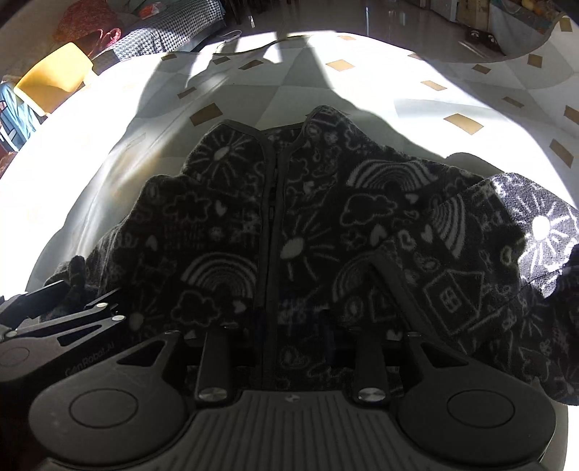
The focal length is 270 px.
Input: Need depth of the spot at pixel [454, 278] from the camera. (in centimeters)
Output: Estimated at 16.3 cm.
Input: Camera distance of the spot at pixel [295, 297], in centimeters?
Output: It's 18.1 cm away.
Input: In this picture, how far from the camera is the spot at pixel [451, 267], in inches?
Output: Estimated at 6.5 in.
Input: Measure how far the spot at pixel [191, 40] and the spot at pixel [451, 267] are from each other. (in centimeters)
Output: 152.1 cm or so.
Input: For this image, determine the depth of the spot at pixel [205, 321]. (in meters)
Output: The depth is 0.184 m.
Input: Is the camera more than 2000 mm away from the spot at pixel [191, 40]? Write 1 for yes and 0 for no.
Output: 0
